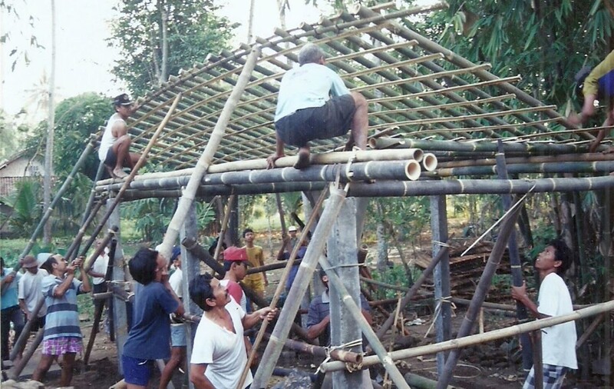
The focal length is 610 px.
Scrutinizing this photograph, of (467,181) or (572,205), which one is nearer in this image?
(467,181)

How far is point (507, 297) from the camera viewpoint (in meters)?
10.6

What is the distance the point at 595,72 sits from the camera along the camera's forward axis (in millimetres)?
4852

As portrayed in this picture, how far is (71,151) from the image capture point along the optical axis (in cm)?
1552

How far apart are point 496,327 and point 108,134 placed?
6152 millimetres

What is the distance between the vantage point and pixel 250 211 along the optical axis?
62.1 feet

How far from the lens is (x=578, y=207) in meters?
6.64

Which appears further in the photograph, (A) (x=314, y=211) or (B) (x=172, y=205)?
(B) (x=172, y=205)

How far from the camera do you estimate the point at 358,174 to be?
129 inches

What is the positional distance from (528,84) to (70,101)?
1276 cm

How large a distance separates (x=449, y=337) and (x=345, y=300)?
2.39 m

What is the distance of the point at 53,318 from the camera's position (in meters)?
6.21

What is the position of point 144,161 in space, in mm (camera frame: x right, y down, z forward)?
(-1391, -279, 5242)

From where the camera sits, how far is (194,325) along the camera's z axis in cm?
486

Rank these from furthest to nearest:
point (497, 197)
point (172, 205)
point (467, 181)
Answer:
point (172, 205), point (497, 197), point (467, 181)

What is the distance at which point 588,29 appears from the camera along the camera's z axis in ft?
18.9

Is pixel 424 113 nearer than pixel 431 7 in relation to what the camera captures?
No

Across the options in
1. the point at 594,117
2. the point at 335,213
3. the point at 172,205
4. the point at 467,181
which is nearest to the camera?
the point at 335,213

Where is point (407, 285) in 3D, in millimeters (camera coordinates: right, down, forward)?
(1929, 1738, 11695)

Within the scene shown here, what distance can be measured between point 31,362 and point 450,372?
6.37 meters

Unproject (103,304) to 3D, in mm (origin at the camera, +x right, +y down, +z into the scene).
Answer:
(-2487, 1335, 7469)

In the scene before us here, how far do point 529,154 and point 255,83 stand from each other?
248cm

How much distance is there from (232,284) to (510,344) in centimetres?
403
